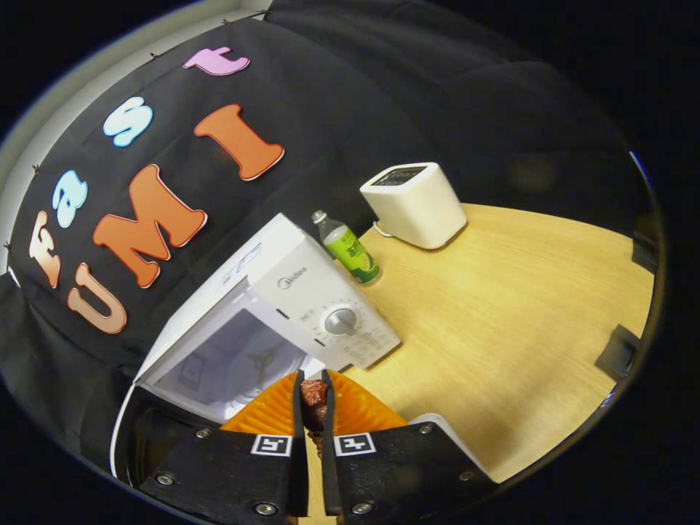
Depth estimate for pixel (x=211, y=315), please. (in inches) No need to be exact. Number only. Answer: 9
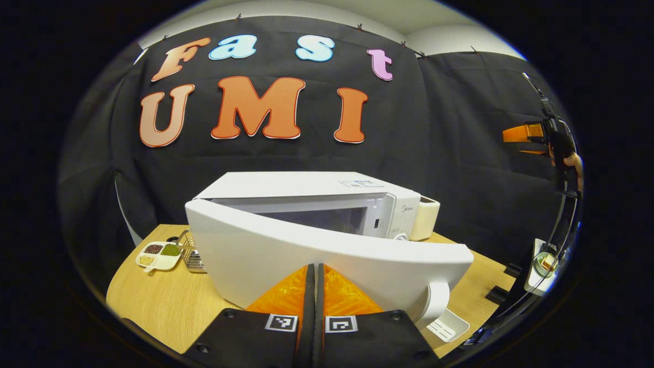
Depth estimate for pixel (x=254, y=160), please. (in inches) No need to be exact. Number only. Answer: 26
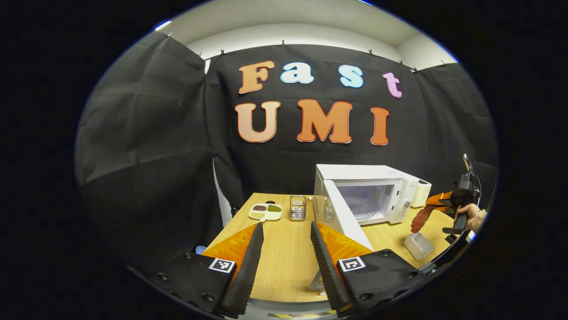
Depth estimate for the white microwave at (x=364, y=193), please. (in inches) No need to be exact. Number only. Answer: 25
